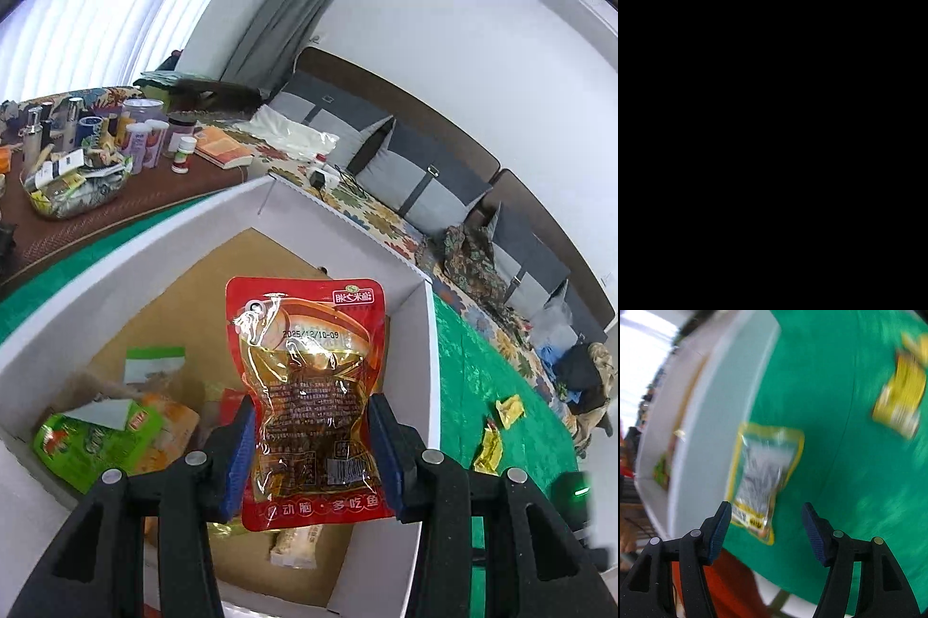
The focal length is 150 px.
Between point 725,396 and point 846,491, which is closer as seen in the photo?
point 846,491

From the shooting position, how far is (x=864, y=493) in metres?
0.136

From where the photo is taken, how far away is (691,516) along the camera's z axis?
167mm

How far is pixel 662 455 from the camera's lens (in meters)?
0.353

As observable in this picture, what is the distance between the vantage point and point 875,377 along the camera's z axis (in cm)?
13.6

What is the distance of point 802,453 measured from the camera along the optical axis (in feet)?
0.570

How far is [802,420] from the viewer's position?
0.179 metres

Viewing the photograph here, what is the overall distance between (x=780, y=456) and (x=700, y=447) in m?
0.104

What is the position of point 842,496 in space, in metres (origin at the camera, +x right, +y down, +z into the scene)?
(0.076, 0.035, 0.147)

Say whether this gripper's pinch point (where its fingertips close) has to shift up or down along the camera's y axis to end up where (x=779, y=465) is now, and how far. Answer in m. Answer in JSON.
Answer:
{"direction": "up", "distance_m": 0.037}

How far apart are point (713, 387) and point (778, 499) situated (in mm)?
167

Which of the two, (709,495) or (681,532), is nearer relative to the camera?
(681,532)

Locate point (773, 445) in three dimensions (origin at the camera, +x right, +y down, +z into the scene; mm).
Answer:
(0, -25, 193)

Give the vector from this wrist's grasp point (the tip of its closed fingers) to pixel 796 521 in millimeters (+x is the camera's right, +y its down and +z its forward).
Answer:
(36, 30, 39)

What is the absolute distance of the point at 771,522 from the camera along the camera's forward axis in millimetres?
181

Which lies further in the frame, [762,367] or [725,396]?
[762,367]

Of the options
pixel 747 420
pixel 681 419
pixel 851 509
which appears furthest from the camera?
pixel 681 419

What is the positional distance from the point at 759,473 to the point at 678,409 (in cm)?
36.6

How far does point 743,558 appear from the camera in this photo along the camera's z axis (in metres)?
0.193

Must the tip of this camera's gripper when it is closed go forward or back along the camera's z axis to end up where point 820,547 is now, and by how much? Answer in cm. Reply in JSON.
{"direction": "back", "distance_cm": 6.0}

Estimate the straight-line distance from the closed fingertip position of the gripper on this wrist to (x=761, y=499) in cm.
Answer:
6.4

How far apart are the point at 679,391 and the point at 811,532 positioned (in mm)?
500

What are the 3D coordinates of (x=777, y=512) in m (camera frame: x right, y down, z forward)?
(0.005, 0.061, 0.180)

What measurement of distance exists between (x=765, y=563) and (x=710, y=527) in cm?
14.8

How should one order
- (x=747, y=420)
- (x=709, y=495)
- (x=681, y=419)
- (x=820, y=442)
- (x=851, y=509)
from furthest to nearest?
(x=681, y=419) → (x=747, y=420) → (x=709, y=495) → (x=820, y=442) → (x=851, y=509)

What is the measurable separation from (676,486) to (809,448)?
16.5 centimetres

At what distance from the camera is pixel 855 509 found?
13.8cm
